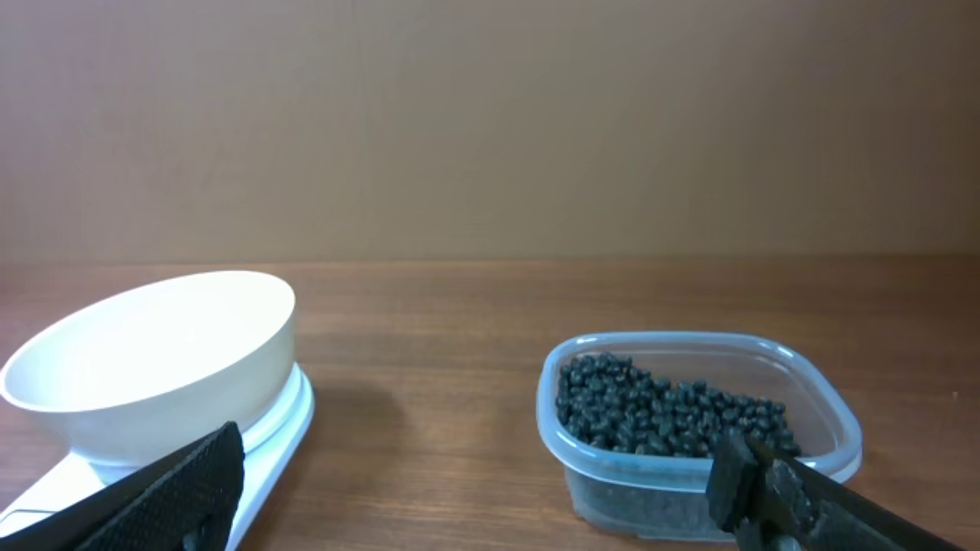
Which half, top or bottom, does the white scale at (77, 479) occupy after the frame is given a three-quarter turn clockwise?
bottom

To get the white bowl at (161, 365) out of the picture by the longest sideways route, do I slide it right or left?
right

